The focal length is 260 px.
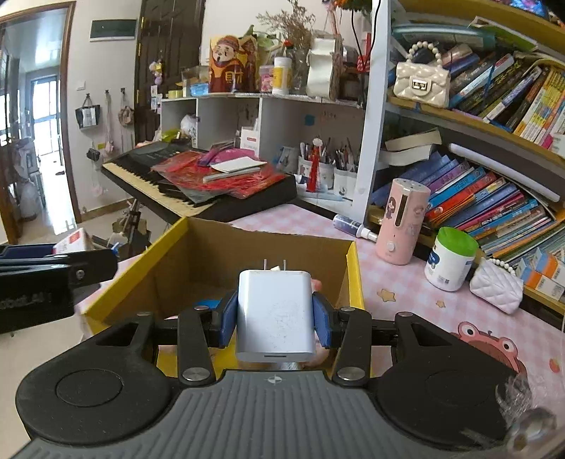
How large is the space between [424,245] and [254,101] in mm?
944

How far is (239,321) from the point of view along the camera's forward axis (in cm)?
12.3

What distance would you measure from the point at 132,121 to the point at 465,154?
260.1 cm

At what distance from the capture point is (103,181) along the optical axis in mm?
2127

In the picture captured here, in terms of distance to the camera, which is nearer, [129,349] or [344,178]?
[129,349]

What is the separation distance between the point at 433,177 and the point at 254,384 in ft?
2.122

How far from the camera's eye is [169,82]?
61.91 inches

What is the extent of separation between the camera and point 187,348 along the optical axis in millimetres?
67

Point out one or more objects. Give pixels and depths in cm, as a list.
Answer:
- pink checked tablecloth (405, 296): 41.4 cm
- white charger plug (275, 314): 12.5 cm
- small spray bottle (350, 225): 59.7 cm
- green-lidded canister (450, 257): 40.1 cm
- pink humidifier (401, 222): 46.3 cm
- keyboard (159, 190): 75.0 cm

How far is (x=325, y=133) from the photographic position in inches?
36.70

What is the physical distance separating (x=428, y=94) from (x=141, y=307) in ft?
2.024

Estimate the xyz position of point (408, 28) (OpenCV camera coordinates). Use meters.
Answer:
(0.297, -0.453, 0.388)

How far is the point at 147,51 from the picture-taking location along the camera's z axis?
1.691m

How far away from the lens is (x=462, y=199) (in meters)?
0.499

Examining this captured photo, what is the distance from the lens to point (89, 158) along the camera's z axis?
190.4cm

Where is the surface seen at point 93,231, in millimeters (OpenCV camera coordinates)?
(-1605, -28, 1967)

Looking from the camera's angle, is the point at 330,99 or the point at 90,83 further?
the point at 90,83

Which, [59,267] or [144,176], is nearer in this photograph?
[59,267]
